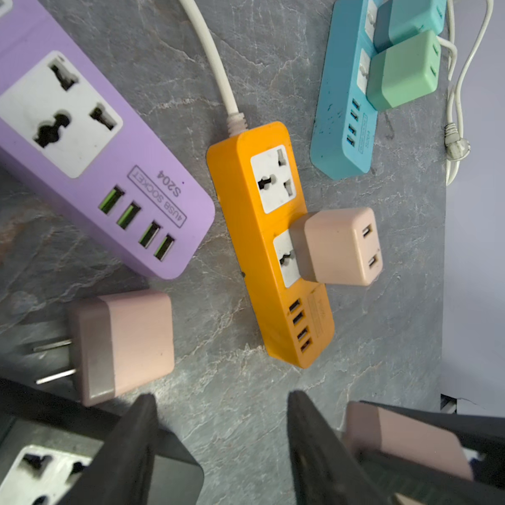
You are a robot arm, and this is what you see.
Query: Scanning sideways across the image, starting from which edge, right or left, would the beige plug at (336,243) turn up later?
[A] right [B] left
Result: [B] left
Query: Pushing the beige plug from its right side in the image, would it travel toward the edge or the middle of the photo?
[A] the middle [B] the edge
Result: [A] the middle
